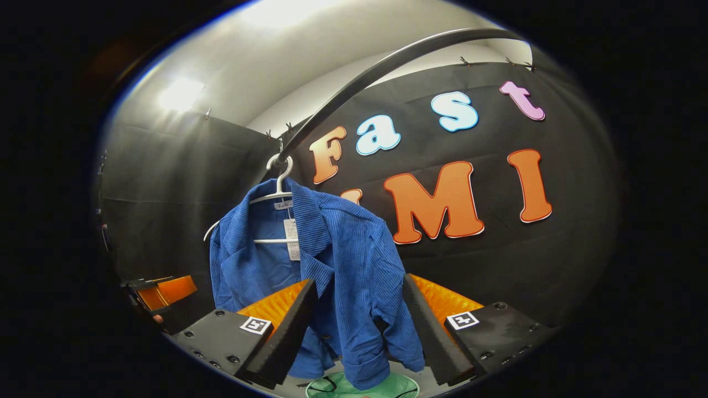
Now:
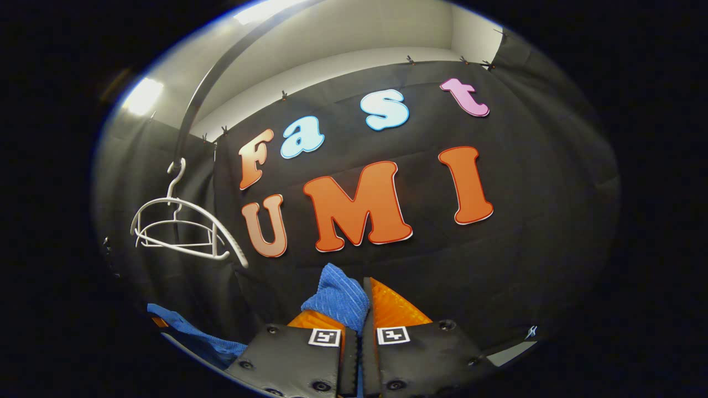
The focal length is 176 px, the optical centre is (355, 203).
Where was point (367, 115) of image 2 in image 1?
[440, 116]
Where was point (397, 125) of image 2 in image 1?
[469, 127]
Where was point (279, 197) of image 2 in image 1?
[358, 191]
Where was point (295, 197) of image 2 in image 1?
[374, 192]
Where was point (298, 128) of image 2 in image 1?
[372, 126]
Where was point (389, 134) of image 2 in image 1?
[462, 135]
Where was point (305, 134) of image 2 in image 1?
[380, 132]
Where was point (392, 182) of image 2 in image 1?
[468, 180]
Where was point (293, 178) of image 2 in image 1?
[371, 174]
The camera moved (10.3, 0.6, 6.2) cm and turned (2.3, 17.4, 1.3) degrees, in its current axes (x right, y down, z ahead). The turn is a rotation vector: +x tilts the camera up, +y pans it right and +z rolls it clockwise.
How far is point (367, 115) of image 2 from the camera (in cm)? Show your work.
In image 1: (440, 116)
Lens distortion: too large to triangulate
Estimated depth ≈ 62.4 cm
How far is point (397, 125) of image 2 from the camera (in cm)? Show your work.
In image 1: (469, 127)
Lens distortion: too large to triangulate
Estimated depth ≈ 57.8 cm
